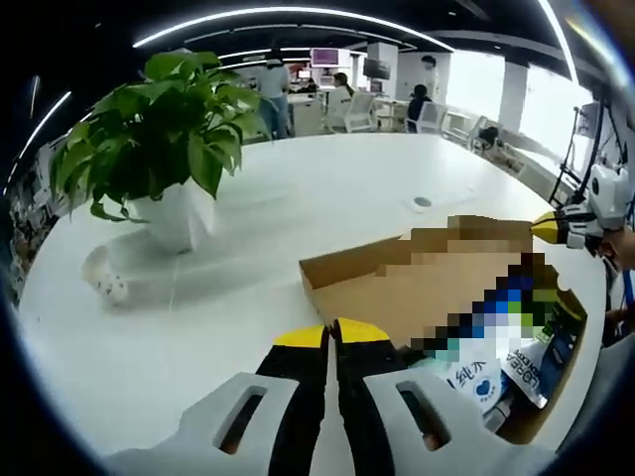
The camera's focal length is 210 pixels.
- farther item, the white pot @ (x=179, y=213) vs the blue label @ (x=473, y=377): white pot
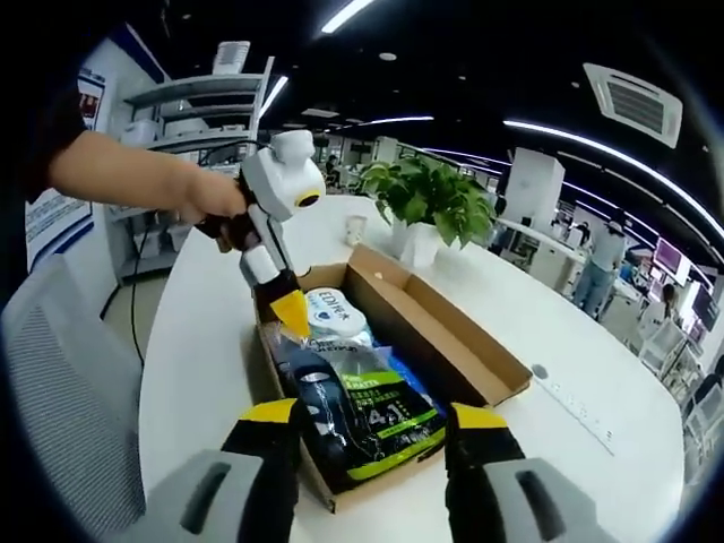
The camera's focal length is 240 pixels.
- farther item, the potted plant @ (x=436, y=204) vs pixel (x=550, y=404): potted plant @ (x=436, y=204)
